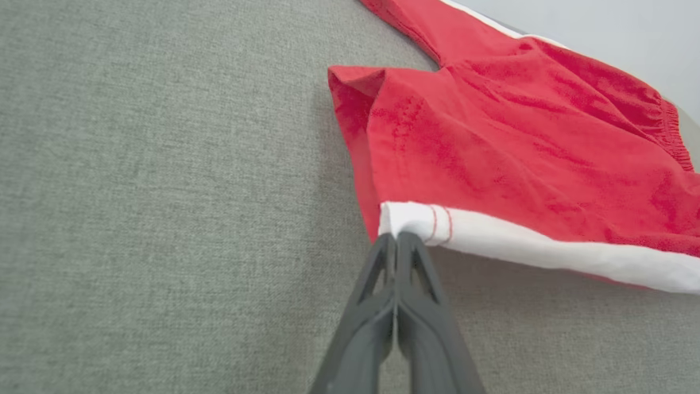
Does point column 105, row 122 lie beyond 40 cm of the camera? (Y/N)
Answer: N
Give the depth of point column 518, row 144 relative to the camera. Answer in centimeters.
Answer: Approximately 24.2 cm.
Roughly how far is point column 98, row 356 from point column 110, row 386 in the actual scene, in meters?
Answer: About 0.010 m, straight-line.
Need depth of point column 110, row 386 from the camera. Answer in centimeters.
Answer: The depth is 12.0 cm.
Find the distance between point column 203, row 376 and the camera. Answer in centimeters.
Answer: 12.9 cm from the camera.
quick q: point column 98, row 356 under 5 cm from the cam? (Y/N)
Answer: N
